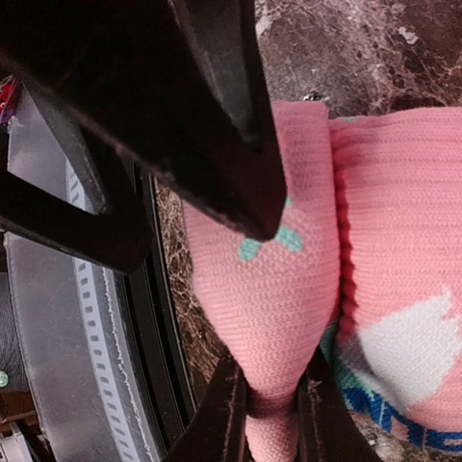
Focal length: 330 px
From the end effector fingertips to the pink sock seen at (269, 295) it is 2.1 centimeters.
